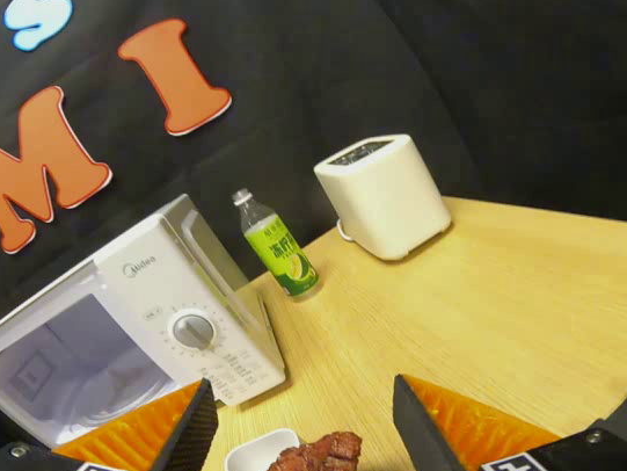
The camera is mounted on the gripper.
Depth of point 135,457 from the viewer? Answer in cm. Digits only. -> 8.3
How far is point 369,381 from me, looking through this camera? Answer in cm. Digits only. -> 34.0
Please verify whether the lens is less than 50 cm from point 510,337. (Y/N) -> Y.
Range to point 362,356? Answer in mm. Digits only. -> 383
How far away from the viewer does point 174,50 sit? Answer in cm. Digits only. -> 68.7
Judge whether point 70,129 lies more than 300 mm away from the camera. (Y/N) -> Y.
